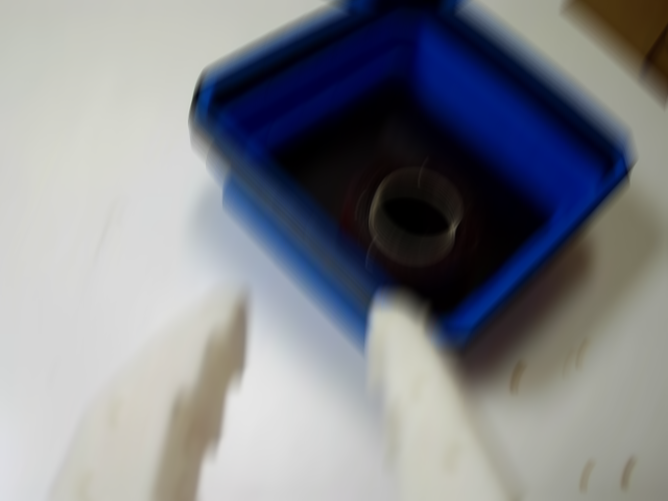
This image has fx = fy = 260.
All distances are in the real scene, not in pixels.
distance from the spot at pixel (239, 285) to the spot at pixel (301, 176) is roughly 14.5cm
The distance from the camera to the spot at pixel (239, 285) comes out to 27.6cm.
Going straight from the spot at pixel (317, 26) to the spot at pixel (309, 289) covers 27.2cm.
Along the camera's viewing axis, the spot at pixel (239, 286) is 27.6cm out.
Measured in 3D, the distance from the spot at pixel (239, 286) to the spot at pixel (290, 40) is 25.6cm.
